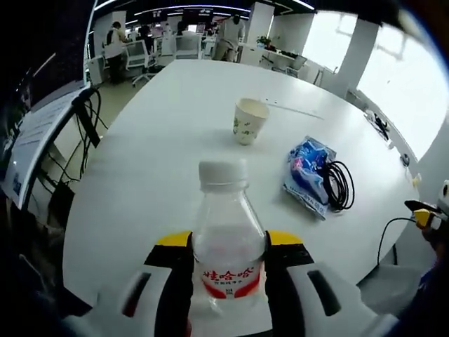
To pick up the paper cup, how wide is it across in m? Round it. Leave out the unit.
0.06

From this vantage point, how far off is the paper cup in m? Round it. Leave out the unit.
0.25

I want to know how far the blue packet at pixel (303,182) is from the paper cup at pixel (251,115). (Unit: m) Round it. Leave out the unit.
0.16

